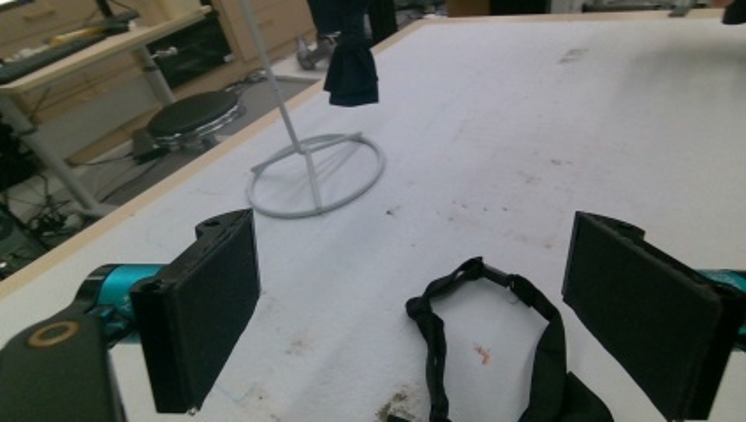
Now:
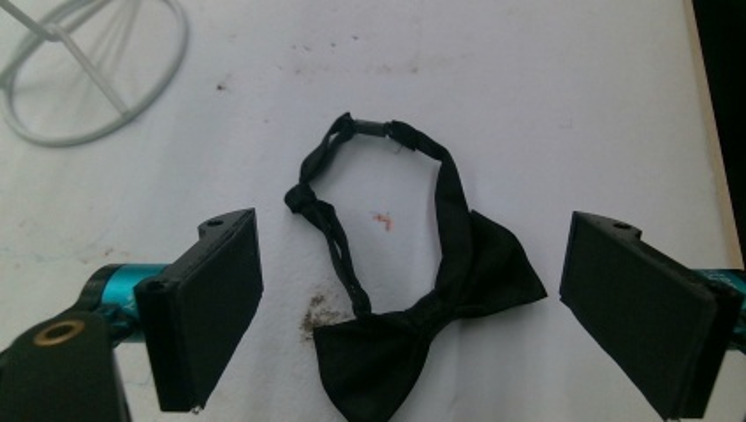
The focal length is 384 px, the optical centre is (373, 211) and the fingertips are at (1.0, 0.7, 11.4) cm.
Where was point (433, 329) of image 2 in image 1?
out of view
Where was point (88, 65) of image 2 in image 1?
[312, 173]
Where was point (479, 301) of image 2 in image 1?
out of view
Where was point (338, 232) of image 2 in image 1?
[440, 345]
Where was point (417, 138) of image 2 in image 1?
[535, 295]
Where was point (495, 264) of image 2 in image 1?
out of view
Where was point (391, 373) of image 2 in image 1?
out of view
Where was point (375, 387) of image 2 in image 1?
out of view
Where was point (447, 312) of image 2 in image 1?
out of view
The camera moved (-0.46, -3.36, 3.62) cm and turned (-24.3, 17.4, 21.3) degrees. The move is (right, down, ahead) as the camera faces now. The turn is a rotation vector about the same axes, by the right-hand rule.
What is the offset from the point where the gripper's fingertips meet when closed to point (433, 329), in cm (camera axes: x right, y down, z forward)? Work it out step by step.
In image 1: out of view, so can't triangulate
Estimated depth ≈ 15.6 cm
Right of the camera = (x − centre x) × depth / focal length = (433 − 373) × 15.6 / 384 = 2.4 cm
Down from the camera = (y − centre y) × depth / focal length = (329 − 211) × 15.6 / 384 = 4.8 cm
From the fingertips = (right, down, depth) − fingertips = (2.4, 4.8, 15.6) − (1.0, 0.7, 11.4) = (1.4, 4.1, 4.2) cm
Would closing now pinch that exact spot? no
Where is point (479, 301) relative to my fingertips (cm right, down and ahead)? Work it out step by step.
In image 1: out of view, so can't triangulate
Estimated depth ≈ 15.8 cm
Right of the camera = (x − centre x) × depth / focal length = (479 − 373) × 15.8 / 384 = 4.4 cm
Down from the camera = (y − centre y) × depth / focal length = (301 − 211) × 15.8 / 384 = 3.7 cm
From the fingertips = (right, down, depth) − fingertips = (4.4, 3.7, 15.8) − (1.0, 0.7, 11.4) = (3.4, 3.0, 4.4) cm
Would closing now pinch that exact spot? no
